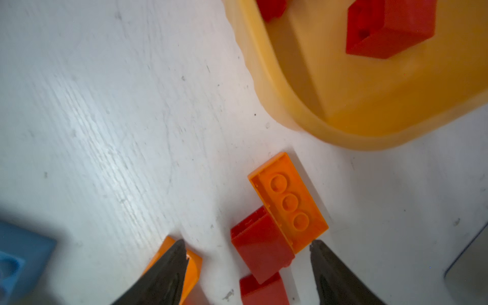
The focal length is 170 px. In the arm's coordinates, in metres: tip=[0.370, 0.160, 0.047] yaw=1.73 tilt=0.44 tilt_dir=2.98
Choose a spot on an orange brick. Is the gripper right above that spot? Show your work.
Orange brick: at (277, 182)
Going straight down, the gripper lands at: (237, 219)
Gap right in the image ≈ 0.028 m
Gap up in the image ≈ 0.027 m
Image right, in the arm's axes = (cos(yaw), sin(yaw)) = (cos(1.73), sin(1.73)) = (-0.159, 0.987)
Image up, in the arm's axes = (-sin(yaw), cos(yaw)) = (-0.987, -0.159)
Move = gap right * image right + gap up * image up = 0.028 * (-0.159, 0.987) + 0.027 * (-0.987, -0.159) = (-0.031, 0.023) m
Goal = tip + move = (0.370, 0.160) + (-0.031, 0.023) = (0.339, 0.183) m
Distance to move = sqrt((-0.031)^2 + 0.023^2) = 0.039 m
Lined up (within 0.02 m)? 0.039 >= 0.02, so no
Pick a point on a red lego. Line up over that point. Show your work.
Red lego: at (389, 26)
Going straight down, the gripper lands at: (237, 219)
Gap right in the image ≈ 0.087 m
Gap up in the image ≈ 0.119 m
Image right, in the arm's axes = (cos(yaw), sin(yaw)) = (cos(1.73), sin(1.73)) = (-0.159, 0.987)
Image up, in the arm's axes = (-sin(yaw), cos(yaw)) = (-0.987, -0.159)
Move = gap right * image right + gap up * image up = 0.087 * (-0.159, 0.987) + 0.119 * (-0.987, -0.159) = (-0.131, 0.067) m
Goal = tip + move = (0.370, 0.160) + (-0.131, 0.067) = (0.239, 0.227) m
Distance to move = sqrt((-0.131)^2 + 0.067^2) = 0.147 m
Lined up before the move (within 0.02 m)? 0.147 >= 0.02, so no
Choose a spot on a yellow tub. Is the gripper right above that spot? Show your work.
Yellow tub: at (366, 104)
Going straight down, the gripper lands at: (237, 219)
Gap right in the image ≈ 0.099 m
Gap up in the image ≈ 0.081 m
Image right, in the arm's axes = (cos(yaw), sin(yaw)) = (cos(1.73), sin(1.73)) = (-0.159, 0.987)
Image up, in the arm's axes = (-sin(yaw), cos(yaw)) = (-0.987, -0.159)
Move = gap right * image right + gap up * image up = 0.099 * (-0.159, 0.987) + 0.081 * (-0.987, -0.159) = (-0.096, 0.085) m
Goal = tip + move = (0.370, 0.160) + (-0.096, 0.085) = (0.274, 0.245) m
Distance to move = sqrt((-0.096)^2 + 0.085^2) = 0.128 m
Lined up (within 0.02 m)? 0.128 >= 0.02, so no
